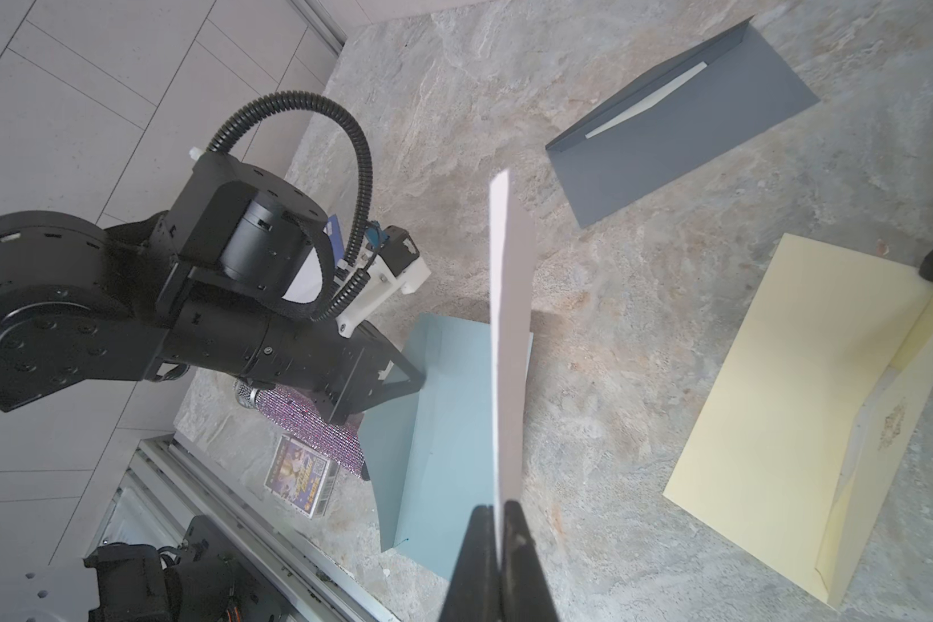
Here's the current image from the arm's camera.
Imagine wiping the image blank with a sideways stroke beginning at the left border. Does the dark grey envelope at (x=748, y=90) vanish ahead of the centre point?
No

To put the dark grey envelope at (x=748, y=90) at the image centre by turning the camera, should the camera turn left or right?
Right

